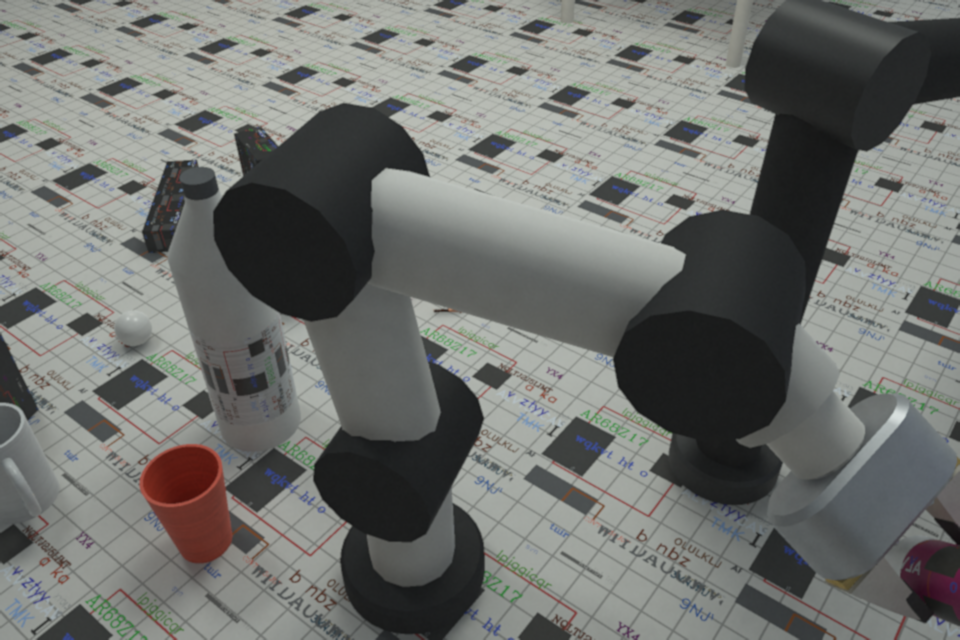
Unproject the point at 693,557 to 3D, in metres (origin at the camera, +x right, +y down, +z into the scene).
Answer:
(0.201, 0.223, 0.802)

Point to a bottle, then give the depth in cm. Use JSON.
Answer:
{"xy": [930, 573], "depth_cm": 53.1}

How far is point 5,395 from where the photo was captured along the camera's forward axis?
2.976 feet

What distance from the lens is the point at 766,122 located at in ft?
4.791

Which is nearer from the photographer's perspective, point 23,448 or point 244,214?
point 244,214

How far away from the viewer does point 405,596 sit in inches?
28.93

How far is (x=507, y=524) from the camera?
2.733 ft

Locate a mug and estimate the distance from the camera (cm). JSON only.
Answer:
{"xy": [23, 470], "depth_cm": 81.2}

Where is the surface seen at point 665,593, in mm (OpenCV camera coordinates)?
(168, 248, 773)

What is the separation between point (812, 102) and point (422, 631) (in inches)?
20.79

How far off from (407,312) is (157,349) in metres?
0.563

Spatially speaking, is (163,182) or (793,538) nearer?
(793,538)

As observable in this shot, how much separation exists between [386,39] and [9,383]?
1108 millimetres

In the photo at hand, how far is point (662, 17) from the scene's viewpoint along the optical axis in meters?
1.829

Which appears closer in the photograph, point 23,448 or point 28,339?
point 23,448

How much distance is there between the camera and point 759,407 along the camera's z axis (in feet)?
1.607

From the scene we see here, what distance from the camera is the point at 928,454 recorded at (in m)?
0.519

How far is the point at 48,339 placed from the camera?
41.37 inches

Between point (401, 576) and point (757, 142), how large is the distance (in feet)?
3.273
